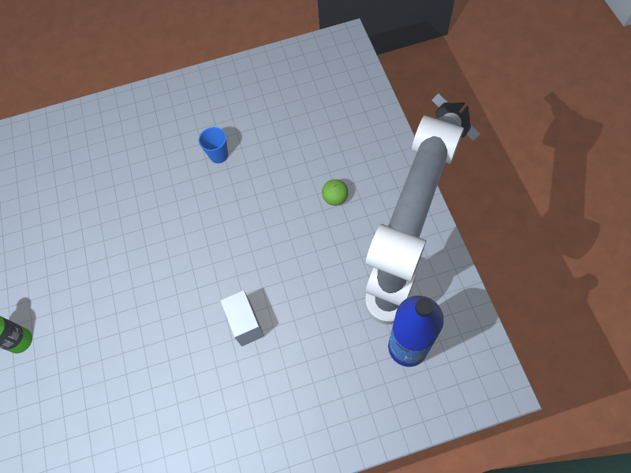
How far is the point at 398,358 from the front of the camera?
118.9cm

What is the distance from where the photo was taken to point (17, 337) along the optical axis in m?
1.25

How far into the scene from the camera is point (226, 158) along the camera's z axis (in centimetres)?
147.4

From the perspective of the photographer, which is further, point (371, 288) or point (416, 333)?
point (371, 288)

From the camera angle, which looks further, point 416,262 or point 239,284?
point 239,284

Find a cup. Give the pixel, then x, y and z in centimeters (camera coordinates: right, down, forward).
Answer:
(212, 142), at (-26.8, -24.5, 146.4)

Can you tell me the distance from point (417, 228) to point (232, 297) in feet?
1.49

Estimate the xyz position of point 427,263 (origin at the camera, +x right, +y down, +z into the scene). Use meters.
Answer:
(0.263, 0.064, 1.324)

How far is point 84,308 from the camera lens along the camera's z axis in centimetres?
132.9

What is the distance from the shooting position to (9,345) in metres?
1.24

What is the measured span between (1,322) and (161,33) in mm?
1842

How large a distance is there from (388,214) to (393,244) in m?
0.44

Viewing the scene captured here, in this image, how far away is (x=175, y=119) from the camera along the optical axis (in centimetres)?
153.7

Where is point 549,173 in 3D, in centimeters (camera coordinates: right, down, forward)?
(92.3, -25.1, 222.1)

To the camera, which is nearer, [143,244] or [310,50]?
[143,244]

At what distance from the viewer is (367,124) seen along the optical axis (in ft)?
4.90

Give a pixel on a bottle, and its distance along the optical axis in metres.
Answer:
(415, 330), 1.003 metres

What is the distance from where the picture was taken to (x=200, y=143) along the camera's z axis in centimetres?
141.0

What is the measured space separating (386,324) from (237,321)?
333 millimetres
